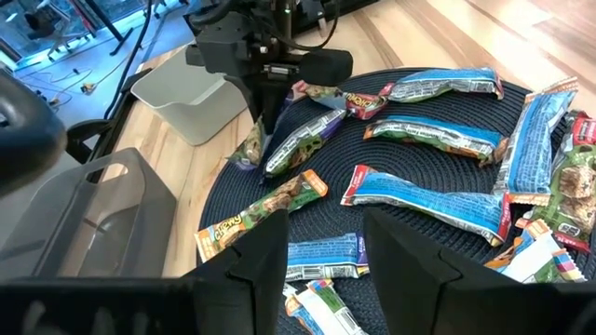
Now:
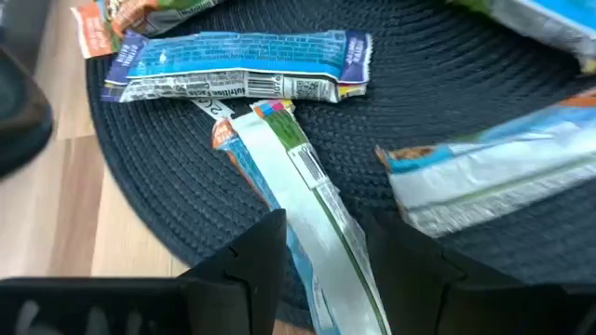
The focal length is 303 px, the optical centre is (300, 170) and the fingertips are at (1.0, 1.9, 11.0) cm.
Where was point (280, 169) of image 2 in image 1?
[331, 325]
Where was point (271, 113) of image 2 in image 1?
[320, 289]
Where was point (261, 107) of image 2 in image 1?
[313, 285]
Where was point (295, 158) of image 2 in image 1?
[339, 317]
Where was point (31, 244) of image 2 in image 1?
out of view
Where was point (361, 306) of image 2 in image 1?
out of view
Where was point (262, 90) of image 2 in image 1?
[312, 275]
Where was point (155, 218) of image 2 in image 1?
out of view
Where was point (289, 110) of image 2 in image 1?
[330, 286]
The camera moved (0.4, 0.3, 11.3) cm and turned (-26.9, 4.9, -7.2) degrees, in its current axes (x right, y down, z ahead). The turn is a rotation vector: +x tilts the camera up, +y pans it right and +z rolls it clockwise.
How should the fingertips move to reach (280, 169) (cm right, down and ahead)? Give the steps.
Match in image 1: (331, 325)
Lens distortion: small
With the camera's turn undone = (331, 325) rotated by (26.9, -4.9, 7.2) degrees = (294, 172)
Shift in x = 294 - 280 = 14 px
Pixels from centre = 294 - 300 = -6 px
Depth = (focal length * move right - pixels from centre * move ahead) / shift = (303 * 0.4 - (-6) * 11.3) / 14 = (121.2 - (-67.8)) / 14 = 189 / 14 = 13.5 cm
Right of the camera = (x - centre x) * depth / focal length = (280 - 300) * 13.5 / 303 = -0.9 cm
Down from the camera = (y - centre y) * depth / focal length = (169 - 170) * 13.5 / 303 = 0.0 cm
Offset = (right, down, depth) - fingertips = (-0.9, 0.0, 13.5) - (1.0, 1.9, 11.0) = (-1.9, -1.9, 2.5) cm
Between the fingers? no
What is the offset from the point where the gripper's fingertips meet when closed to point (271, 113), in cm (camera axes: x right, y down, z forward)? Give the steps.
Match in image 1: (320, 289)
Lens distortion: small, but the point shifts too little to triangulate reliably
Estimated depth: about 14.2 cm
Right of the camera = (x - centre x) * depth / focal length = (271 - 300) * 14.2 / 303 = -1.4 cm
Down from the camera = (y - centre y) * depth / focal length = (113 - 170) * 14.2 / 303 = -2.7 cm
Offset = (right, down, depth) - fingertips = (-1.4, -2.7, 14.2) - (1.0, 1.9, 11.0) = (-2.4, -4.6, 3.2) cm
Between the fingers? no
